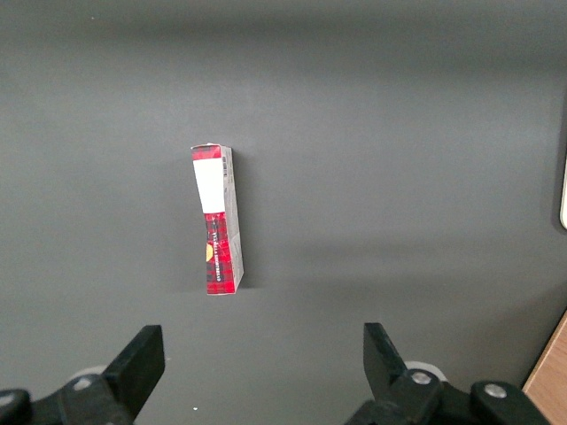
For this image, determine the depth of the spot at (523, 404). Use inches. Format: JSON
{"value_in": 3.5}
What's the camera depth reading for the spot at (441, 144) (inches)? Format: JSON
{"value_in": 20.4}
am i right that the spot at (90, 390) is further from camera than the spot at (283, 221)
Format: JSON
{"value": false}
